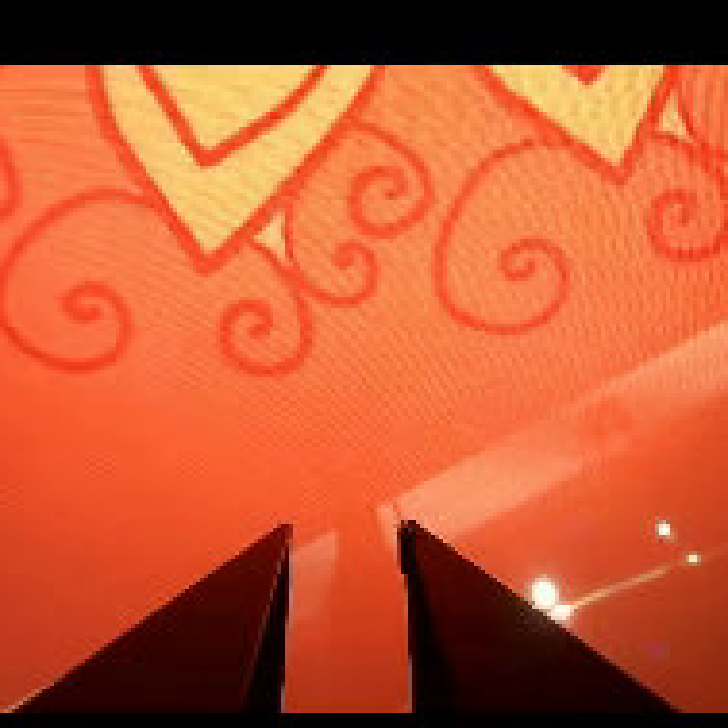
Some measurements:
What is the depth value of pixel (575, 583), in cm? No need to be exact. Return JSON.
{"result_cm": 26}
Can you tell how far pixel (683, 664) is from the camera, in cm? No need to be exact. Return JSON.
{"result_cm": 27}
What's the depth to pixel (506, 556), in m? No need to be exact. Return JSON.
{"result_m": 0.26}
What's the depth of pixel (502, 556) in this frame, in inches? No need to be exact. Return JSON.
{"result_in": 10}
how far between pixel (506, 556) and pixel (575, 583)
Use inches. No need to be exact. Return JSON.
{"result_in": 1}
